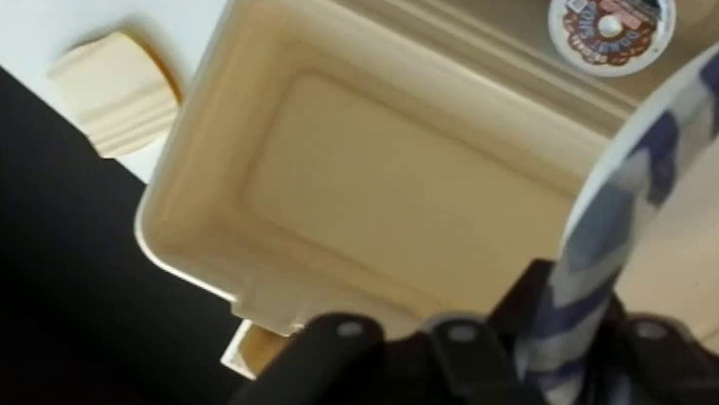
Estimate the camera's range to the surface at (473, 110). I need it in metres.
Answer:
Depth: 0.344 m.
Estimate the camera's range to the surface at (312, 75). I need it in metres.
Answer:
Depth: 0.369 m.
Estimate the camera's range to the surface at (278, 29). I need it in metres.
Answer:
Depth: 0.353 m.
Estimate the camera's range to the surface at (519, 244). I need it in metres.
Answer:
Depth: 0.367 m.
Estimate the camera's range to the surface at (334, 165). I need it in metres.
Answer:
Depth: 0.371 m.
